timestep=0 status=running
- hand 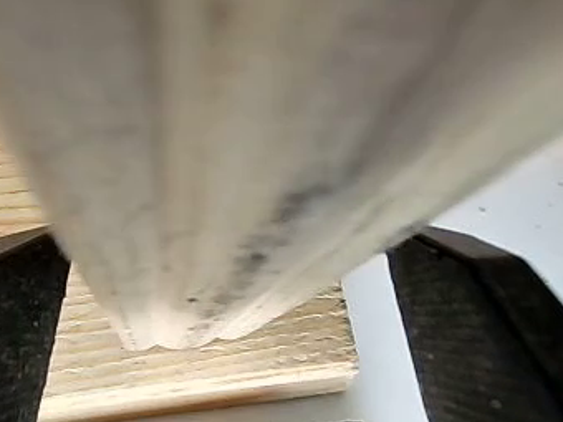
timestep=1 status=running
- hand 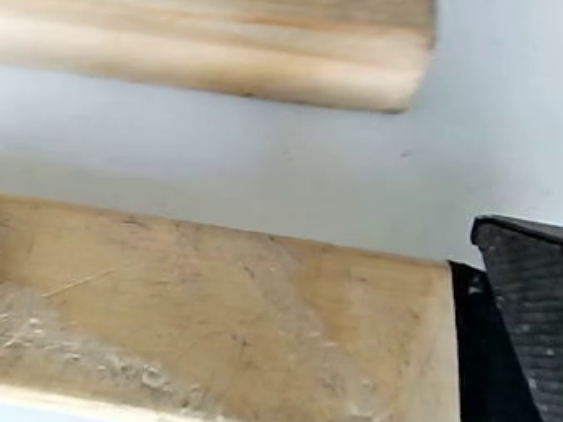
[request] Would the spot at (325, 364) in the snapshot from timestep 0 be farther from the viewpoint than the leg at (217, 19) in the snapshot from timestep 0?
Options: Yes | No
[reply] Yes
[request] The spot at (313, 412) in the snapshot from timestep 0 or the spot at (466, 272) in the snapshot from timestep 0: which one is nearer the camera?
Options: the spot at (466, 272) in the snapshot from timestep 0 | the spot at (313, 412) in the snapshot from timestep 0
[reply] the spot at (466, 272) in the snapshot from timestep 0
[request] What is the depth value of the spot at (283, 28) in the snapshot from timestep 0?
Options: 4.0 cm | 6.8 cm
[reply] 4.0 cm
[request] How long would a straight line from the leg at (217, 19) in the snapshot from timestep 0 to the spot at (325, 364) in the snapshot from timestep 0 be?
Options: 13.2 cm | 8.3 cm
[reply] 13.2 cm
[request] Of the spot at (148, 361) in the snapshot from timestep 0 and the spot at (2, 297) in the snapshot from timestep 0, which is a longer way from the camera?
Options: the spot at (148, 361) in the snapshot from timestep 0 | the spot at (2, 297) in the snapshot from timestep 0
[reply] the spot at (148, 361) in the snapshot from timestep 0
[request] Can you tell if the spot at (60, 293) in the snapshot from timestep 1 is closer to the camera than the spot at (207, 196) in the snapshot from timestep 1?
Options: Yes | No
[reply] Yes
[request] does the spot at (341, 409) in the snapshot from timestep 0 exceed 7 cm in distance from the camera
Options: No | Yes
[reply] Yes
